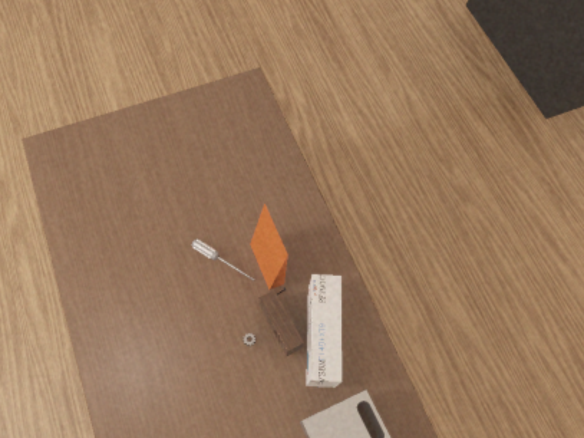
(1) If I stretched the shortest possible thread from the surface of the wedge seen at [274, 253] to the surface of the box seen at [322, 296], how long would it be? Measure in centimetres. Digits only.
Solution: 4.6
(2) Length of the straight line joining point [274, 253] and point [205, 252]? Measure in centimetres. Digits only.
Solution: 15.7
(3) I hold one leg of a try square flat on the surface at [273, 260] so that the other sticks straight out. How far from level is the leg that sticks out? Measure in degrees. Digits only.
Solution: 11
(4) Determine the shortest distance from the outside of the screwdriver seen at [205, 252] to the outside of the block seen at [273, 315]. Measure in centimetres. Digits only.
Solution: 4.4
